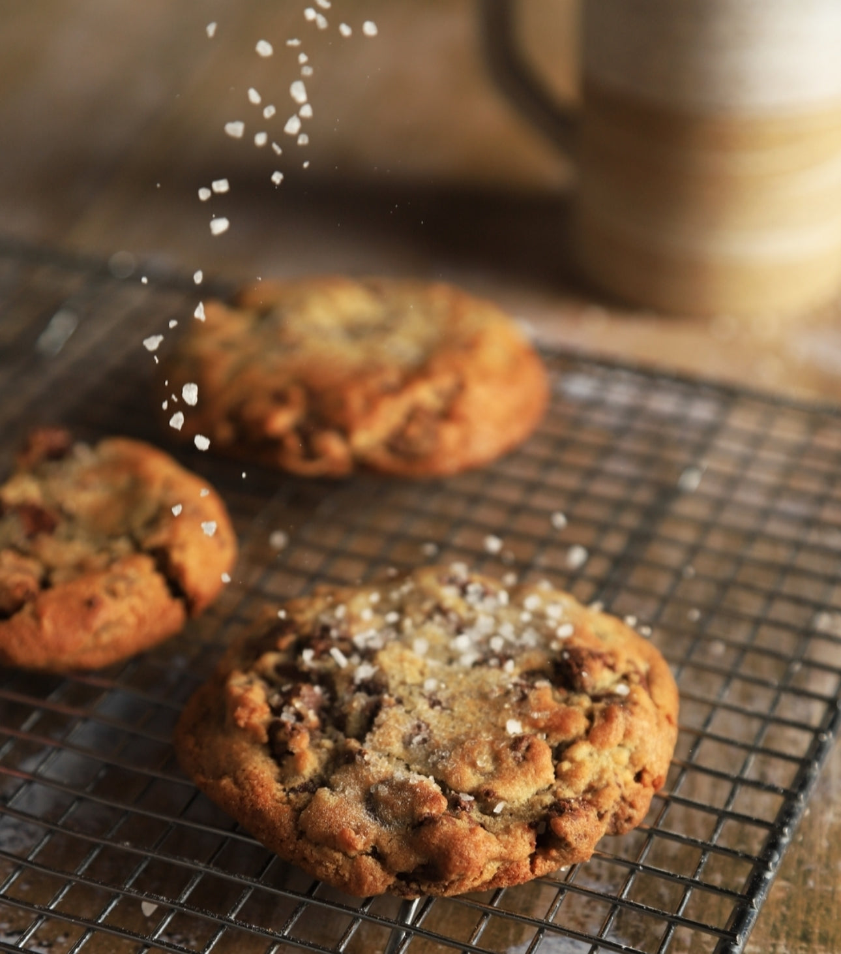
**Question:** Along the viewing direction, how far away is the cookie with sea salt on top at (435, 732), in m? Round it. Reply in plain English.
**Answer:** The range from the camera to the cookie with sea salt on top at (435, 732) is 0.35 metres.

**Question:** The spot at (87, 620) and the cookie with sea salt on top at (435, 732): distance, in m? Round it. Reply in plain English.
**Answer:** The straight-line distance between the spot at (87, 620) and the cookie with sea salt on top at (435, 732) is 0.08 metres.

**Question:** Say which is more distant from the camera: the spot at (319, 730) or the spot at (363, 373). Reply in plain English.
**Answer:** Between the spot at (363, 373) and the spot at (319, 730), the one that lies farther from the camera is the spot at (363, 373).

